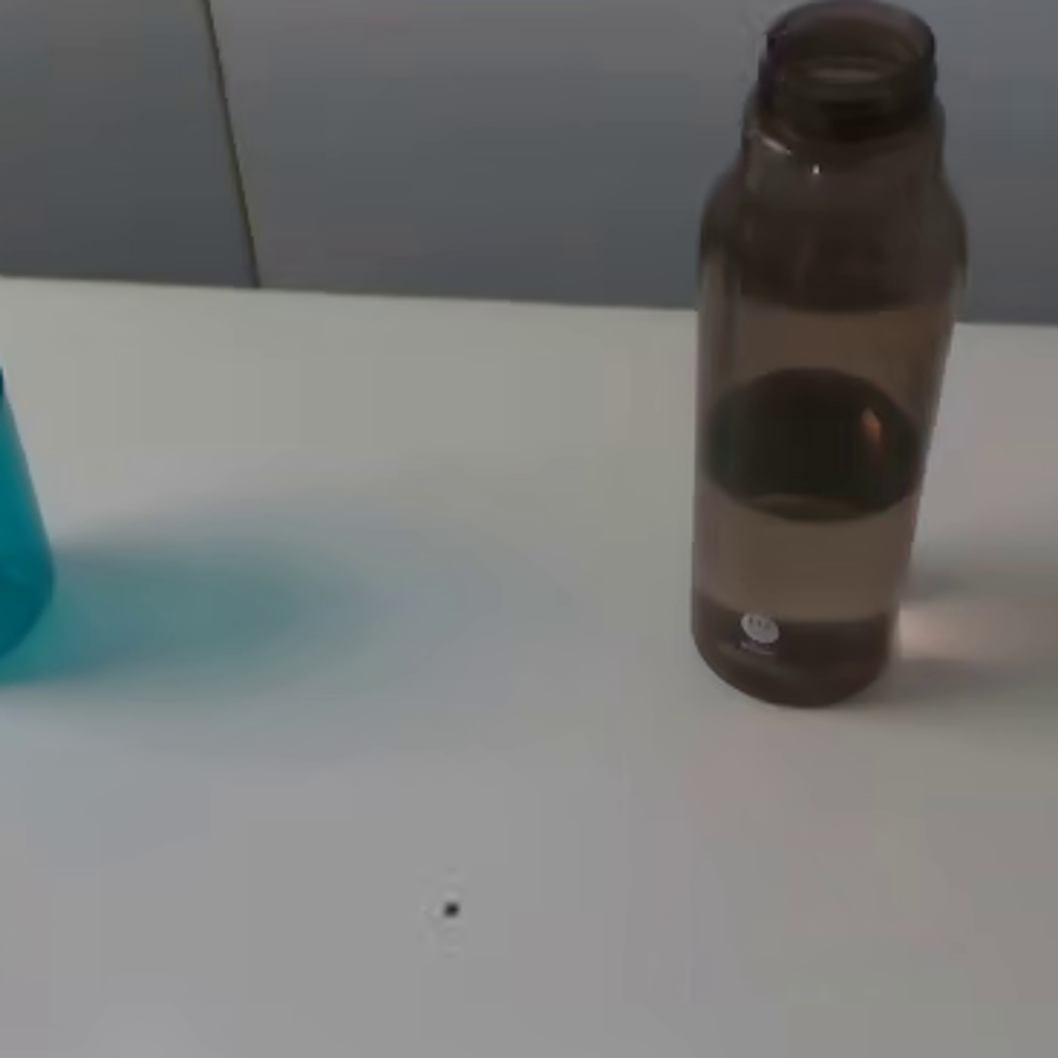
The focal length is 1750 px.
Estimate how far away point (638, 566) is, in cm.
58.2
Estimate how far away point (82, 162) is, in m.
0.855
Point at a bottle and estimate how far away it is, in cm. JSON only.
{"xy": [831, 232], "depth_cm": 41.1}
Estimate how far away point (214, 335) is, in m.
0.671
